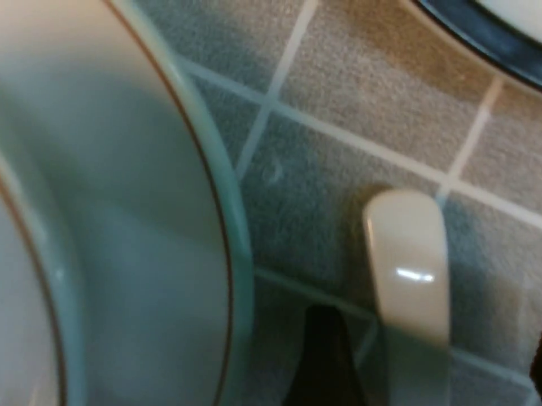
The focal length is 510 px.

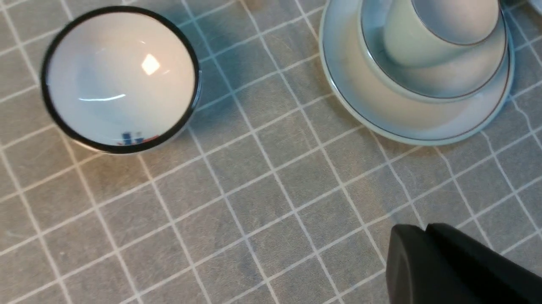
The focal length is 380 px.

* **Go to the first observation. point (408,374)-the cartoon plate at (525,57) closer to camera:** cartoon plate at (525,57)
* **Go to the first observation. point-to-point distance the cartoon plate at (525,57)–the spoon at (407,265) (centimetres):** 5.1
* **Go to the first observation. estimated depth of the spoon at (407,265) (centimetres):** 12.3
